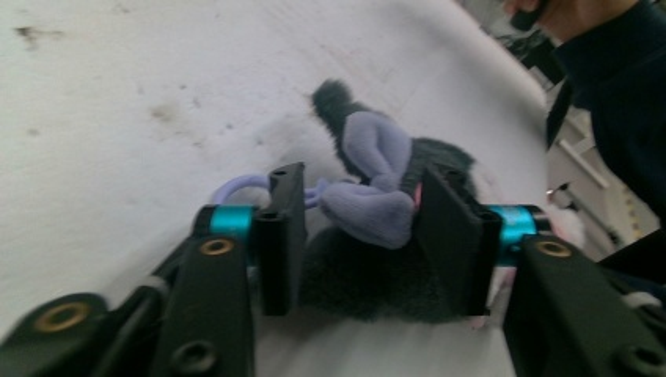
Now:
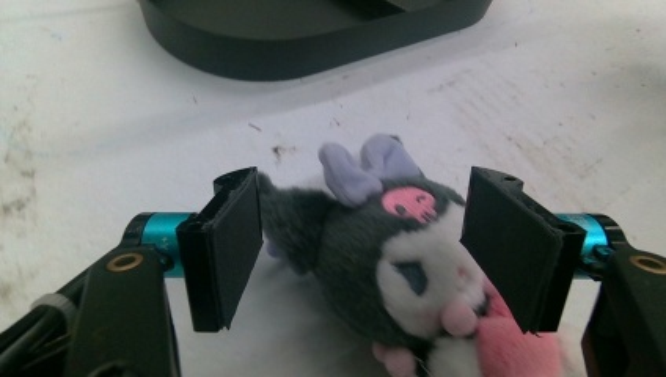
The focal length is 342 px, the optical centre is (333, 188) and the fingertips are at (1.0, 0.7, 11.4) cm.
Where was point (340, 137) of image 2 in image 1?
[132, 26]
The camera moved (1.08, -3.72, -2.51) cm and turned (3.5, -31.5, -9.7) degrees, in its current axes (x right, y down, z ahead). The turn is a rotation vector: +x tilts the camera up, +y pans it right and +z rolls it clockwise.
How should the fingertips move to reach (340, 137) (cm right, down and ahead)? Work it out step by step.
In image 1: (132, 26)
Lens distortion: small
Corrected for the turn = (132, 26) rotated by (-3.5, 31.5, 9.7) degrees = (364, 57)
Disparity in y = 57 - 137 = -80 px
Pixels from centre = 57 - 188 = -131 px
Depth = (focal length * move down - pixels from centre * move ahead) / disparity = (342 * (-3.72) - (-131) * (-2.51)) / (-80) = (-1272.24 - 328.81) / (-80) = -1601.05 / (-80) = 20.0 cm
Right of the camera = (x - centre x) * depth / focal length = (340 - 333) * 20.0 / 342 = 0.4 cm
Down from the camera = (y - centre y) * depth / focal length = (137 - 188) * 20.0 / 342 = -3.0 cm
From the fingertips = (right, down, depth) - fingertips = (0.4, -3.0, 20.0) - (1.0, 0.7, 11.4) = (-0.6, -3.7, 8.6) cm
Between the fingers? no
